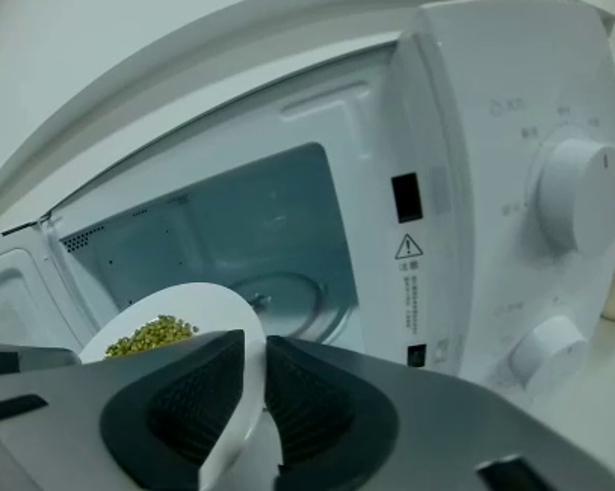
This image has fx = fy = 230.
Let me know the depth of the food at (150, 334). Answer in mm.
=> 132 mm.
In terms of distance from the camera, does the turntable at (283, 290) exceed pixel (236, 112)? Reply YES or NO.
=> YES.
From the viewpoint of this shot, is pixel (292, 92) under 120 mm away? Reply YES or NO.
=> YES.
